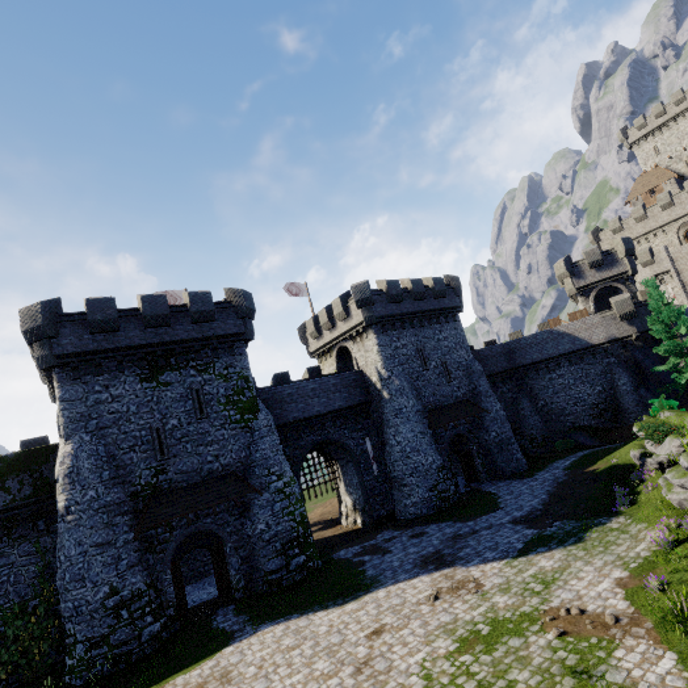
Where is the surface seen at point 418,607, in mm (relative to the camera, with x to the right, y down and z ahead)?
(2714, 9510, 15457)

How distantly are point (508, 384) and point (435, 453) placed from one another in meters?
13.8

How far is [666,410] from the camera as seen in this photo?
83.3 ft

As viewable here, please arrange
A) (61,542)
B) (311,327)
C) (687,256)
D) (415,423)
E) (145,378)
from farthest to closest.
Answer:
(687,256) > (311,327) > (415,423) > (145,378) > (61,542)

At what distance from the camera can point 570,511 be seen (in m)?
21.5

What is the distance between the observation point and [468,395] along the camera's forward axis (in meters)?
34.9

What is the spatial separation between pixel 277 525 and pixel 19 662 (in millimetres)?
12567

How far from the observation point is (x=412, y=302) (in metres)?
34.2

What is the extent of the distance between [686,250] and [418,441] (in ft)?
135

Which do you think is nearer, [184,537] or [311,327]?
[184,537]

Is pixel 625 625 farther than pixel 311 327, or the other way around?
pixel 311 327

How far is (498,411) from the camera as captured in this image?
1372 inches

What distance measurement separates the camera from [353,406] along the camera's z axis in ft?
107

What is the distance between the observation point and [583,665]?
10.2 m

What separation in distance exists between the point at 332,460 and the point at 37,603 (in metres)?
19.6

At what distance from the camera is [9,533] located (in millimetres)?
21324

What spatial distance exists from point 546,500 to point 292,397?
17315 mm

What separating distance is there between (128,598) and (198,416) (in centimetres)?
869

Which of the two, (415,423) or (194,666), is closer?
(194,666)

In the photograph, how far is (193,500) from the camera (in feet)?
72.6

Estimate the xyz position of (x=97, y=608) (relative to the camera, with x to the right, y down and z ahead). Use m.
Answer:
(-10.56, 11.36, 18.83)

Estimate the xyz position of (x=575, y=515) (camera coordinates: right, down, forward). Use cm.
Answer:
(1151, 846, 2073)

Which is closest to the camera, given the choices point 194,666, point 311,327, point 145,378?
point 194,666
